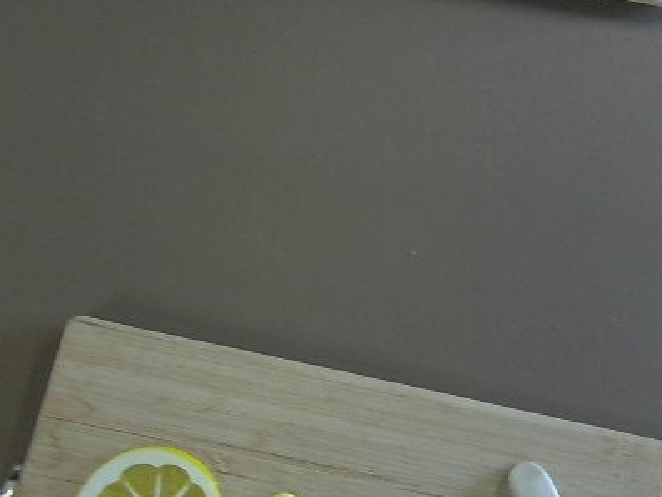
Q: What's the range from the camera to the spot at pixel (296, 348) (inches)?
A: 13.6
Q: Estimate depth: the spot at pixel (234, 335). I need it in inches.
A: 13.5
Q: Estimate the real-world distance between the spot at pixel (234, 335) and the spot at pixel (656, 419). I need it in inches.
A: 7.9
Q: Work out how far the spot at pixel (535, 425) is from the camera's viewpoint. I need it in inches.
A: 13.4
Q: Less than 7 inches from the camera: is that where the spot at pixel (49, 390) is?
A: no
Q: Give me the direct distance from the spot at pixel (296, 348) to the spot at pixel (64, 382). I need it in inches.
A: 3.8
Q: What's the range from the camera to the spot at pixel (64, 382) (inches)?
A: 12.4
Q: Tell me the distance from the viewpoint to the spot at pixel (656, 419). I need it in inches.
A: 14.3
